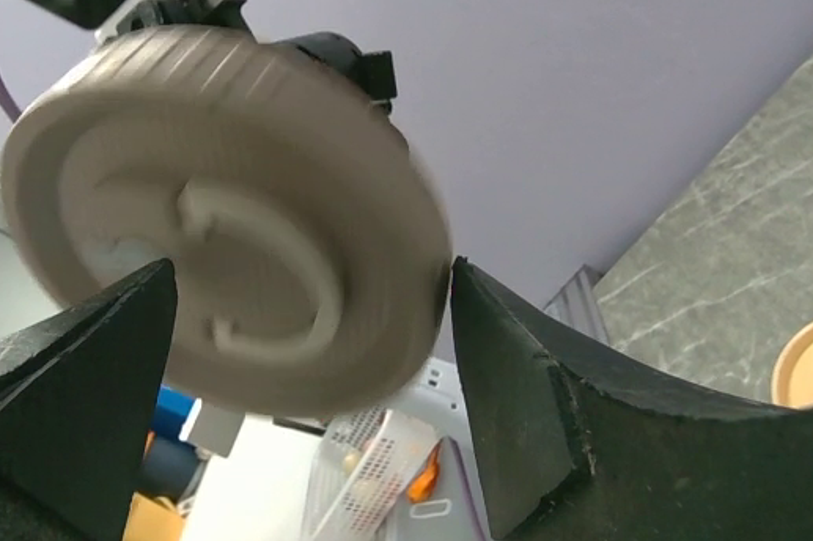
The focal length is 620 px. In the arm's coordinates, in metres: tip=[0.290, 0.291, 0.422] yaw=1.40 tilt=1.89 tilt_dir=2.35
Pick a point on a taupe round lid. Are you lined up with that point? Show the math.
Taupe round lid: pixel (211, 150)
Where the gripper would land if lowered straight down: (310, 274)
Error right in the image ≈ 0.019 m, ignoring height (the point only appears left of the landing spot because of the viewpoint)
Error up in the image ≈ -0.019 m, ignoring height (the point only appears above the landing spot because of the viewpoint)
Image right, in the arm's axes = (cos(yaw), sin(yaw)) = (cos(1.40), sin(1.40)) = (0.170, 0.985)
Image up, in the arm's axes = (-sin(yaw), cos(yaw)) = (-0.985, 0.170)
Move = error right · image right + error up · image up = 0.019 · (0.170, 0.985) + (-0.019) · (-0.985, 0.170) = (0.022, 0.015) m
Target = tip + move = (0.290, 0.291) + (0.022, 0.015) = (0.312, 0.306) m
Length of the move = √(0.022² + 0.015²) = 0.027 m
Lined up (within 0.02 m)? 0.027 ≥ 0.02, so no
